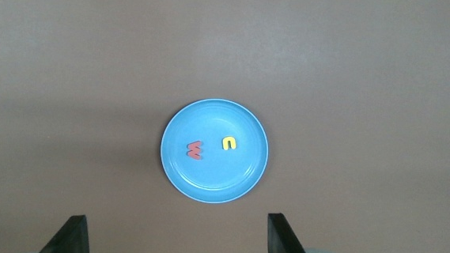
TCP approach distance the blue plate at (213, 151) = 412 mm.
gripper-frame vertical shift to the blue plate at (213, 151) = Down by 72 mm.
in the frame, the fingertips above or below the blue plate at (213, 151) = Below.
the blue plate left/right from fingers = Right by 44 mm.
